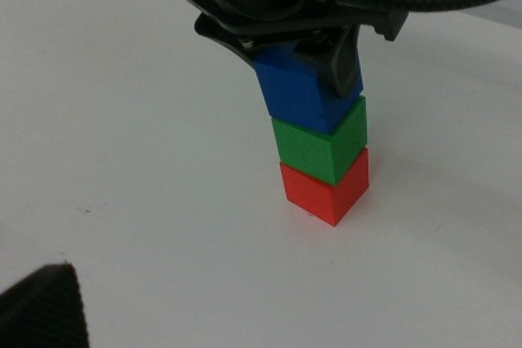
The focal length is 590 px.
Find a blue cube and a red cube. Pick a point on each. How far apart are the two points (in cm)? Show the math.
Blue cube: pixel (301, 85), depth ≈ 36.7 cm
Red cube: pixel (324, 185), depth ≈ 43.9 cm
Difference across the image ≈ 6.9 cm
Depth difference = 43.9 − 36.7 = 7.2 cm
Distance = √(difference across the image² + depth difference²) = √(6.9² + 7.2²) = 10.0 cm
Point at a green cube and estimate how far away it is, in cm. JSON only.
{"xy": [320, 144], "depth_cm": 40.3}
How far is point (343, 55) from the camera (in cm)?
34.2
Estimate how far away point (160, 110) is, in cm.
57.8
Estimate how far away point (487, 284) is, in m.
0.424
